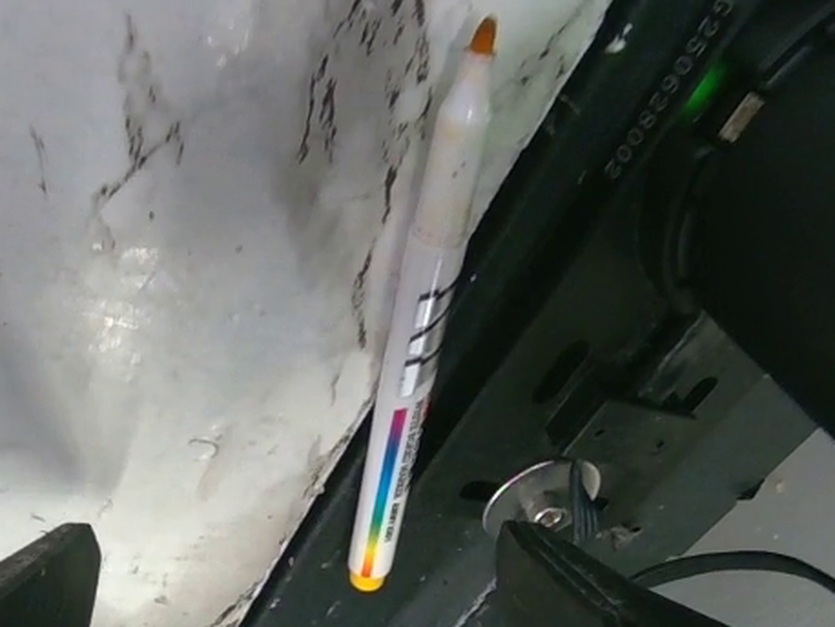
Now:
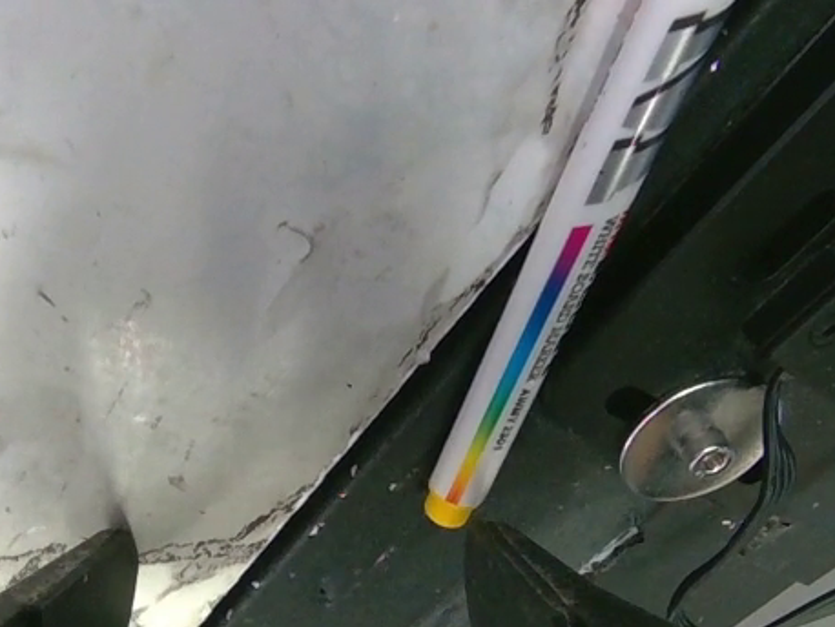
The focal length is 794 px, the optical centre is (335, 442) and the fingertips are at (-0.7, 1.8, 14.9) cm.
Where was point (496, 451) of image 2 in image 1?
[388, 541]
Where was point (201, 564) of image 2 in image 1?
out of view
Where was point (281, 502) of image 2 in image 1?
[242, 594]
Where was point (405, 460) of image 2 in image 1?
[327, 548]
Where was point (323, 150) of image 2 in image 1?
[207, 395]
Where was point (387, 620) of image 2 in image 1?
out of view
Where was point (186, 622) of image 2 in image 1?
out of view
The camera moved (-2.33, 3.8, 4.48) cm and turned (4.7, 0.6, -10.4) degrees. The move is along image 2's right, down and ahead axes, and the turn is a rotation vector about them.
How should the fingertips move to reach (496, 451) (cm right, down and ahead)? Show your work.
In image 1: (388, 541)
Lens distortion: small
With the camera's turn undone = (388, 541) rotated by (-4.7, -0.6, 10.4) degrees = (355, 615)
Disparity in y = 615 − 451 = 164 px
Pixels from centre = 615 − 442 = 173 px
Depth = (focal length × move down − pixels from centre × move ahead) / disparity = (794 × 3.8 − 173 × 4.48) / 164 = (3017.2 − 775.04) / 164 = 2242.16 / 164 = 13.7 cm
Right of the camera = (x − centre x) × depth / focal length = (496 − 335) × 13.7 / 794 = 2.8 cm
Down from the camera = (y − centre y) × depth / focal length = (451 − 442) × 13.7 / 794 = 0.2 cm
From the fingertips = (right, down, depth) − fingertips = (2.8, 0.2, 13.7) − (-0.7, 1.8, 14.9) = (3.5, -1.6, -1.2) cm
Would closing now pinch that exact spot? no
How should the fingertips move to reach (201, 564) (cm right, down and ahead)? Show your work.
In image 1: out of view, so can't triangulate
Estimated depth ≈ 15.9 cm
Right of the camera = (x − centre x) × depth / focal length = (201 − 335) × 15.9 / 794 = -2.7 cm
Down from the camera = (y − centre y) × depth / focal length = (564 − 442) × 15.9 / 794 = 2.4 cm
From the fingertips = (right, down, depth) − fingertips = (-2.7, 2.4, 15.9) − (-0.7, 1.8, 14.9) = (-2.0, 0.6, 1.0) cm
Would closing now pinch that exact spot? maybe
